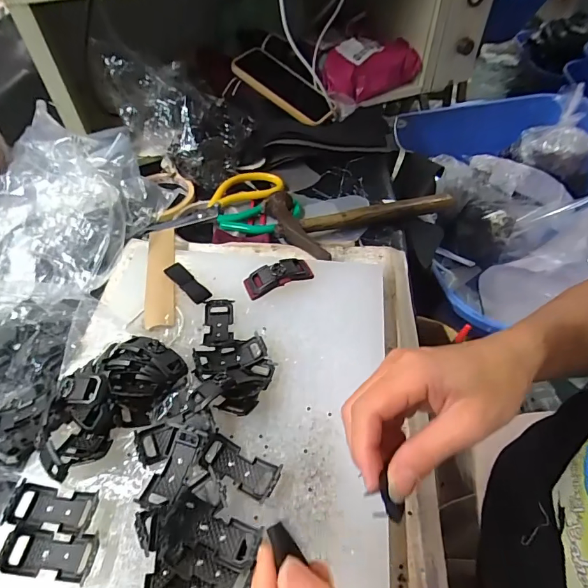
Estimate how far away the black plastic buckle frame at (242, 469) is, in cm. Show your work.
Edge pixels: (206, 449), (275, 486)
Actual size ≈ 5.5 cm
Size in pixels = √((275 − 206)² + (486 − 449)²) = 78 px
Focal length ≈ 410 px
Distance = focal length × actual size ÷ size in pixels = 410 × 5.5 ÷ 78 = 28.9 cm
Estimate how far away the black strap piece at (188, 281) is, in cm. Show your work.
Edge pixels: (170, 266), (205, 301)
Actual size ≈ 4.9 cm
Size in pixels = √((205 − 170)² + (301 − 266)²) = 49 px
Distance = focal length × actual size ÷ size in pixels = 410 × 4.9 ÷ 49 = 41.0 cm
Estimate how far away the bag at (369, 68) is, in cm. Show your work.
Edge pixels: (324, 85), (415, 50)
Actual size ≈ 16.1 cm
Size in pixels = √((415 − 324)² + (85 − 50)²) = 97 px
Distance = focal length × actual size ÷ size in pixels = 410 × 16.1 ÷ 97 = 68.1 cm
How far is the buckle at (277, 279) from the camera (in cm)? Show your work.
Edge pixels: (245, 288), (308, 265)
Actual size ≈ 6.5 cm
Size in pixels = √((308 − 245)² + (288 − 265)²) = 67 px
Distance = focal length × actual size ÷ size in pixels = 410 × 6.5 ÷ 67 = 39.8 cm
